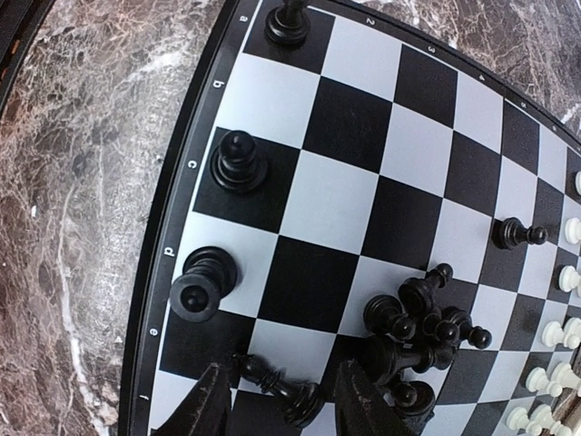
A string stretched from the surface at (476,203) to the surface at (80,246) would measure 0.176 metres.
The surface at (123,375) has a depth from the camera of 0.104 metres.
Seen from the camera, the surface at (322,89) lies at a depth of 0.112 metres.
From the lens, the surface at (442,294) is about 0.119 metres away.
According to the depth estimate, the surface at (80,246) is 0.116 metres from the camera.
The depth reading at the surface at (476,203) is 0.121 metres.
